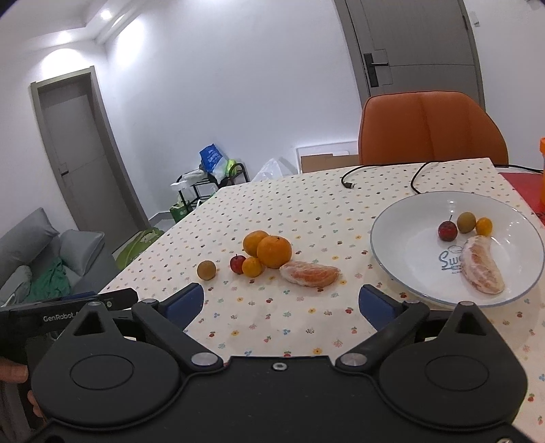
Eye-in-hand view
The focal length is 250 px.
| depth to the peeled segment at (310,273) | 26.7 cm |
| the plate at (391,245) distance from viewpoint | 26.6 cm |
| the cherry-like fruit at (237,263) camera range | 32.5 cm |
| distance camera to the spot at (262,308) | 26.5 cm |
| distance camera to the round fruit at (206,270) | 32.8 cm |
